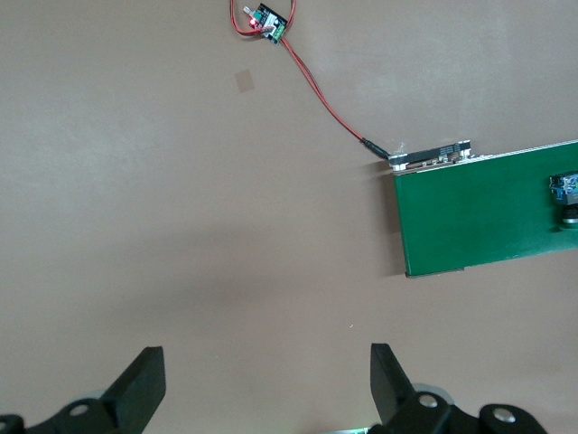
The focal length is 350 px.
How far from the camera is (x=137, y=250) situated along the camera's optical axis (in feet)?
1.96

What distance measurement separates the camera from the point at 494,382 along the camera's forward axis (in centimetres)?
61.2

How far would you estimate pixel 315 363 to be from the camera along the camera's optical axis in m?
0.62

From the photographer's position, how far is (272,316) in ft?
2.00

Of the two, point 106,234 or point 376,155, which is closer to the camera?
point 376,155

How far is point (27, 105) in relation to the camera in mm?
556

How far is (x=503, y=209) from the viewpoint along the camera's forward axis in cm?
48.0

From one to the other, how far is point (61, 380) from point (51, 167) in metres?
0.40

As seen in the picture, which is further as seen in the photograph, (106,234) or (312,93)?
(106,234)

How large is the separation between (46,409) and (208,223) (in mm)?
503

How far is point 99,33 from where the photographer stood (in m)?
0.53

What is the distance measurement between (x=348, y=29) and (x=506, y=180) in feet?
1.01

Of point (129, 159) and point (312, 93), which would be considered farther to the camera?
point (129, 159)

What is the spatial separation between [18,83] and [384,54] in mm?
571

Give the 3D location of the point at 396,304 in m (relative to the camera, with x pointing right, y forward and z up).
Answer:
(0.178, 0.593, -0.141)

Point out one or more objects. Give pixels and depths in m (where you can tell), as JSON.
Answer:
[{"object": "small circuit board", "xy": [268, 23], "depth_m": 0.505}, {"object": "red wire", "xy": [316, 91]}]

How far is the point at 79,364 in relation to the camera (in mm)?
651

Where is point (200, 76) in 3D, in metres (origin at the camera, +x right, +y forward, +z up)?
(-0.139, 0.533, 0.221)
